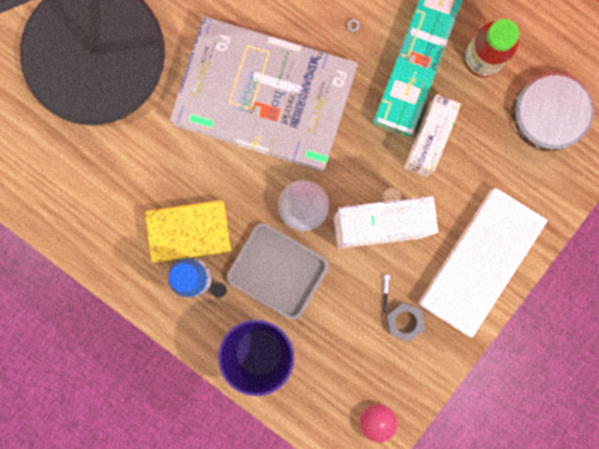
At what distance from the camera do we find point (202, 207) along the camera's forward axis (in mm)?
1290

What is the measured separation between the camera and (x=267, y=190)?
1320mm

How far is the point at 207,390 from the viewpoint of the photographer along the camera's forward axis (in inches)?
85.25

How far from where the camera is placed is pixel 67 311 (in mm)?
2172

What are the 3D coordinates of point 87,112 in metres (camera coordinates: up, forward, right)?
(0.129, 1.306, -0.244)

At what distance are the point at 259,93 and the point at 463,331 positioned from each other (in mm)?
349

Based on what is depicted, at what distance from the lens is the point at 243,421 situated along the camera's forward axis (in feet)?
7.095

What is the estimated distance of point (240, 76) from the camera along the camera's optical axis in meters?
1.292

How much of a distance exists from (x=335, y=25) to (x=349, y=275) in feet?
0.946

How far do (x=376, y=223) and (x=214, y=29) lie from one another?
1.027ft

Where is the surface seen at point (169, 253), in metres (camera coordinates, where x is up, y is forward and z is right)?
(-0.033, 1.287, -0.146)

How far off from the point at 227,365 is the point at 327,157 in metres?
0.257

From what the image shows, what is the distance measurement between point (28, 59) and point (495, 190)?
55.2 centimetres

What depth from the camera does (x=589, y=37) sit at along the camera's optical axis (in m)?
1.329

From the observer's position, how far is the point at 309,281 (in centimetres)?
131.2

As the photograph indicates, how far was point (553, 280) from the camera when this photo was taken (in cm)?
217.8

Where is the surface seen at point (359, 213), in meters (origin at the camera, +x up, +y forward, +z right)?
(0.011, 1.155, 0.060)

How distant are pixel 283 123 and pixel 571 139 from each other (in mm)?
318
